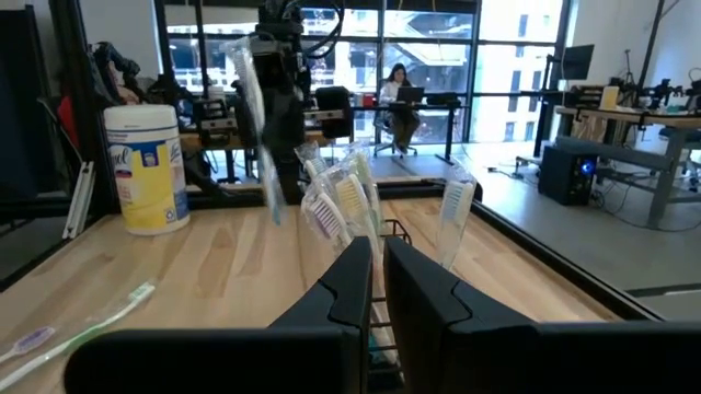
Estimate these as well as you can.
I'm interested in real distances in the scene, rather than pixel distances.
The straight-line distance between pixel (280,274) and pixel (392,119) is 398 cm.
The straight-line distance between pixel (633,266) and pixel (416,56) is 351 cm.
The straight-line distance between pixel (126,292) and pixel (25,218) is 42 cm.
